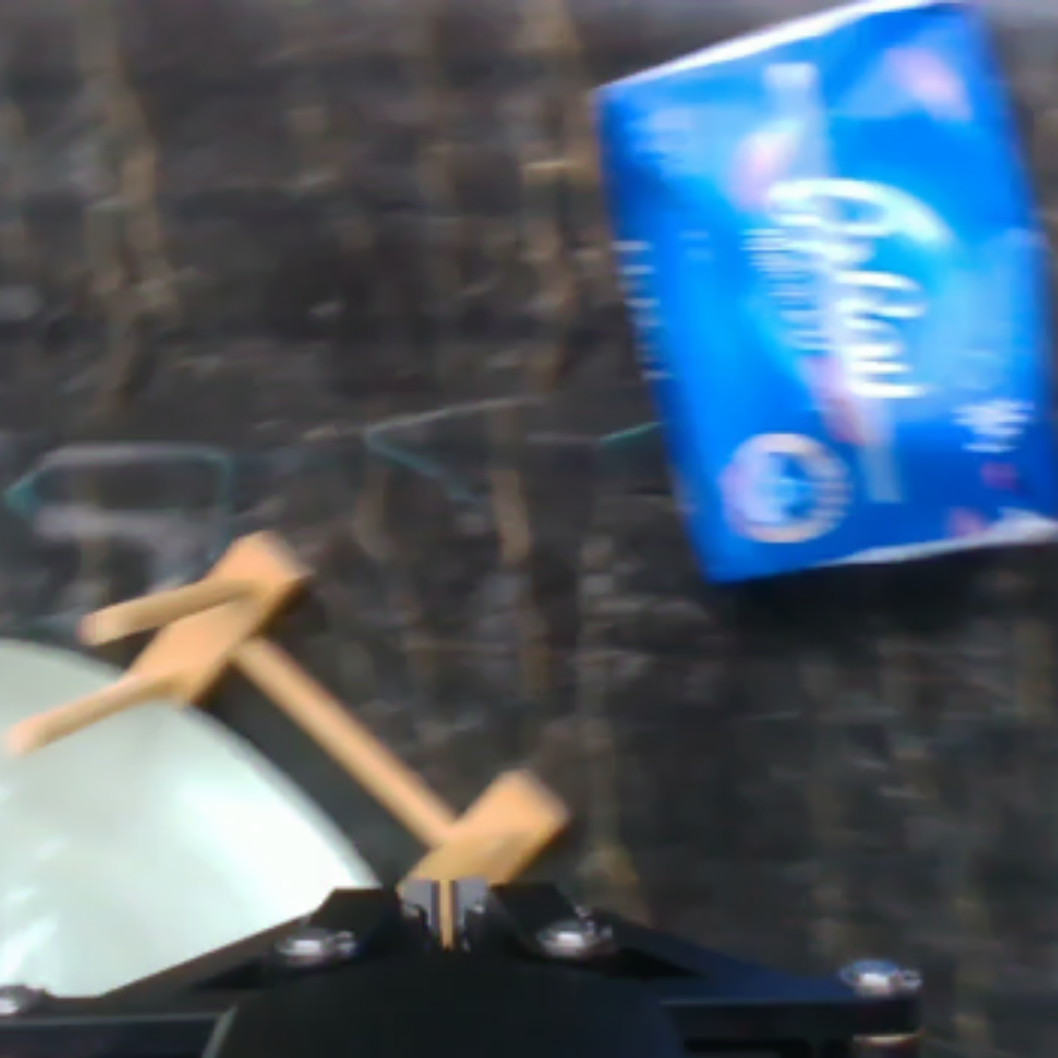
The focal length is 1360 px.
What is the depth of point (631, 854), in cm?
43.4
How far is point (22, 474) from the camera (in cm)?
47.0
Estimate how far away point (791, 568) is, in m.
0.373
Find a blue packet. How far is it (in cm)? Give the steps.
Position in the image: (812, 170)
Endpoints: (636, 331), (1045, 255)
Span in the image = √((1045 − 636)² + (331 − 255)²) = 416 px
True span ≈ 10.8 cm
Depth = focal length × true span ÷ span in the image = 1360 × 10.8 ÷ 416 = 35.3 cm
